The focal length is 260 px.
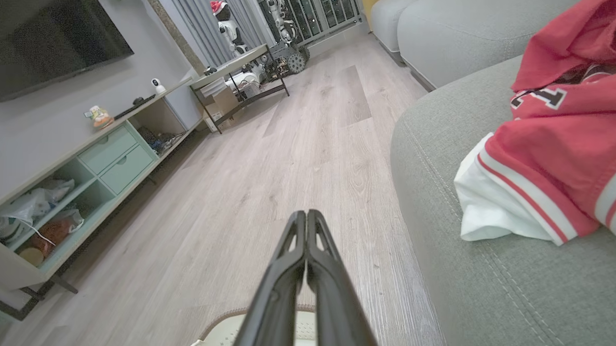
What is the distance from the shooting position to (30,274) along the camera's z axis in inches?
43.31

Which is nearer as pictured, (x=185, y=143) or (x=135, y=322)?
(x=135, y=322)

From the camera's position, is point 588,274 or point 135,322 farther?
point 135,322

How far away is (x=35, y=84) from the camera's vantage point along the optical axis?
4.869ft

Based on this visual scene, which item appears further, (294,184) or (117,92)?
(117,92)

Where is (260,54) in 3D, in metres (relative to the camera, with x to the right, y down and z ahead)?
(-0.398, -1.001, 2.206)

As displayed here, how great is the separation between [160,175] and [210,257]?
4.946 ft

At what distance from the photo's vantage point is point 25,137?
1.429 meters

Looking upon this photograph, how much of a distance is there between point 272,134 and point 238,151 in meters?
0.266

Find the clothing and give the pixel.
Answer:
[559, 145]

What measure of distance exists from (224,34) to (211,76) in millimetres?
1338

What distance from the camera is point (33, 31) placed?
1.543 meters

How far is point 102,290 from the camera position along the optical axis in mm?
1118

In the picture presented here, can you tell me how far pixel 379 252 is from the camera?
68.1 cm

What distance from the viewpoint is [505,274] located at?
211mm

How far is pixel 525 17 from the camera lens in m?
0.602

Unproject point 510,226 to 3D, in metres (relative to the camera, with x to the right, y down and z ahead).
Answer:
(0.172, 0.046, 0.220)

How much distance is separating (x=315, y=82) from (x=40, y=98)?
1.960 metres
